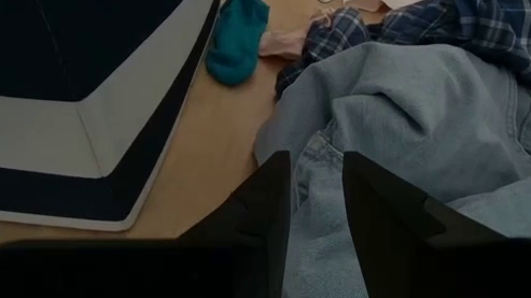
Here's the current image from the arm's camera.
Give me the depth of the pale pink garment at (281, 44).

Approximately 426 millimeters

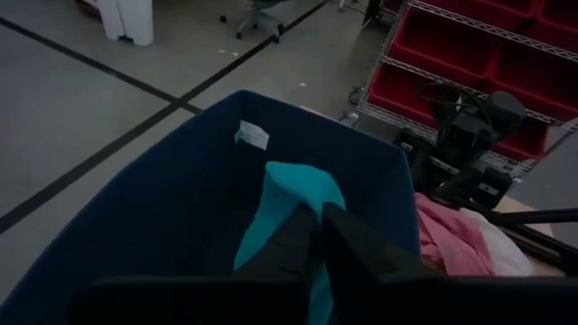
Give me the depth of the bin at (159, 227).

Approximately 341 millimeters

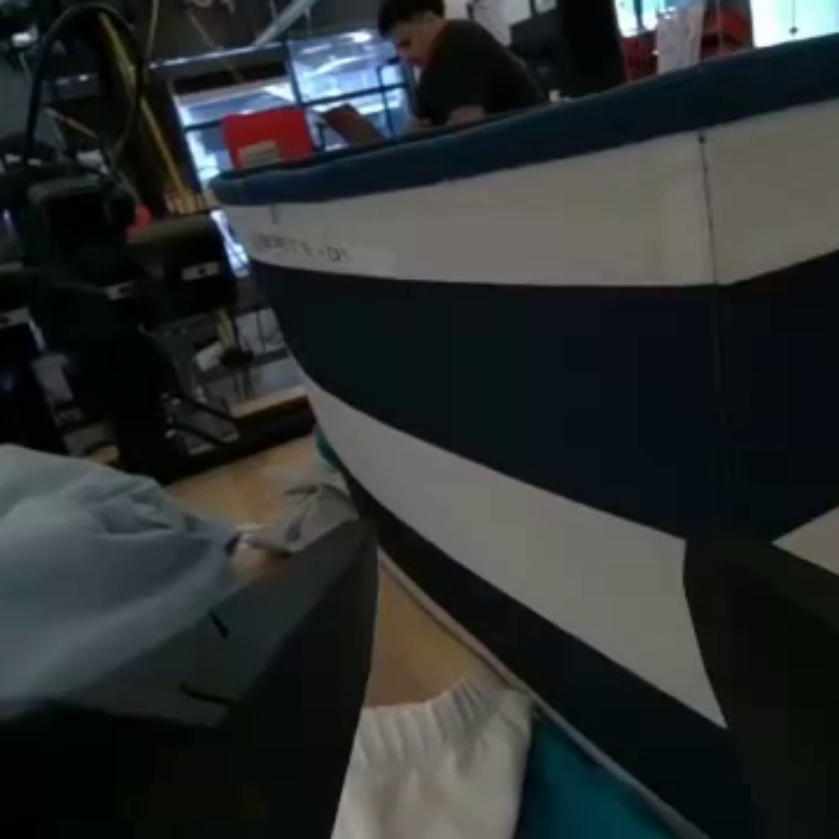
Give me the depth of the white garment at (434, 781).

Approximately 276 millimeters

